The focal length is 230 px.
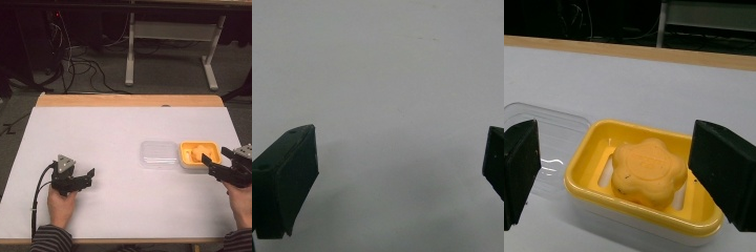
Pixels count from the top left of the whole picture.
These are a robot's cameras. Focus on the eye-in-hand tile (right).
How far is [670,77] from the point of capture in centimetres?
37.0

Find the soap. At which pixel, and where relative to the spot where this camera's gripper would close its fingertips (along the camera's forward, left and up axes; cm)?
(649,171), offset (7.5, -2.3, -3.0)

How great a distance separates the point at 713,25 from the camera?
1.443 metres

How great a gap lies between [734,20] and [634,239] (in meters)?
1.520

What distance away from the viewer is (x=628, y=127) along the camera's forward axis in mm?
239

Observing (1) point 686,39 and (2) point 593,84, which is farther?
(1) point 686,39

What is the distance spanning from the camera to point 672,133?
0.765 ft

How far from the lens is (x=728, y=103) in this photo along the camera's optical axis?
1.073 ft

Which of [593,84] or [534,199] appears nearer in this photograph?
[534,199]

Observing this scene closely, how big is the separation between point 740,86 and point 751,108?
0.050 meters

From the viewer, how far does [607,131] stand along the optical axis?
24.6 cm

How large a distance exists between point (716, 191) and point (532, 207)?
18.2 centimetres

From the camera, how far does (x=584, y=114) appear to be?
30.5 cm

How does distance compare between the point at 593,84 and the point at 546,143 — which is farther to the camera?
the point at 593,84

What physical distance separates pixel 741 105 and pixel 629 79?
0.523ft

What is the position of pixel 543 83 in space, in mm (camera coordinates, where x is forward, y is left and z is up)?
(356, 141, 70)

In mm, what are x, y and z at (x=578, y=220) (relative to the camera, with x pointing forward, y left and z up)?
(202, 46, -85)

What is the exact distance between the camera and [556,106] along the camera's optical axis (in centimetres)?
31.4
